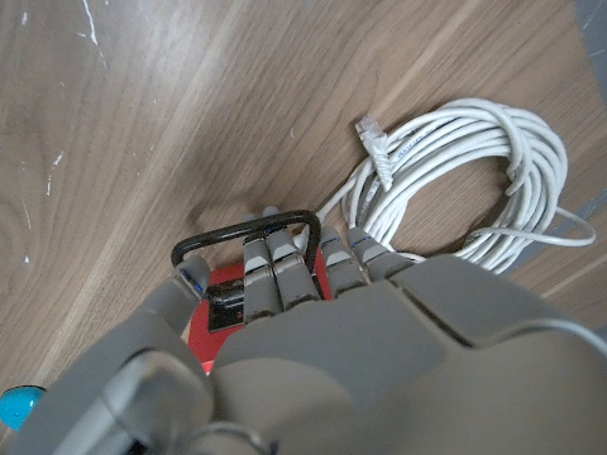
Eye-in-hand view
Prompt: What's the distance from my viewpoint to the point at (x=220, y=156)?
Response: The depth is 190 millimeters.

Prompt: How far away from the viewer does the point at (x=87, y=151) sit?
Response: Around 165 millimeters.

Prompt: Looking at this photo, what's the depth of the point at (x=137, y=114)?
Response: Roughly 163 millimeters.

